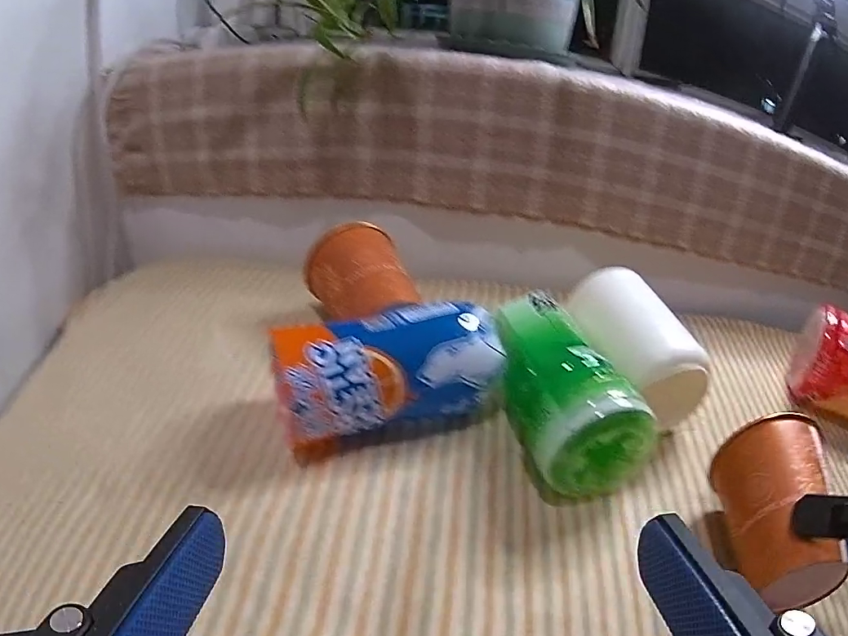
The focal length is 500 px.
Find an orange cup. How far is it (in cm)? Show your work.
Pixel: (356, 269)
Edges: (314, 297), (398, 253)
Size in pixels = sqrt((398 - 314)^2 + (297 - 253)^2) = 95 px
Real size ≈ 6.5 cm
Distance = focal length * real size / size in pixels = 500 * 6.5 / 95 = 34.2 cm
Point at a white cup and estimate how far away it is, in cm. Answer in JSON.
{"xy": [641, 343], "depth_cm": 27.3}
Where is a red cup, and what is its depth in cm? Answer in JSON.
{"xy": [845, 367], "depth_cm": 29.0}
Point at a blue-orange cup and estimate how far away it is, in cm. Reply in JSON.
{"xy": [384, 375], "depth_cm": 24.9}
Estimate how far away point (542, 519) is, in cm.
24.4
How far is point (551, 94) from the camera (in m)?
0.34
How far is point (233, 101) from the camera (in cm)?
35.5
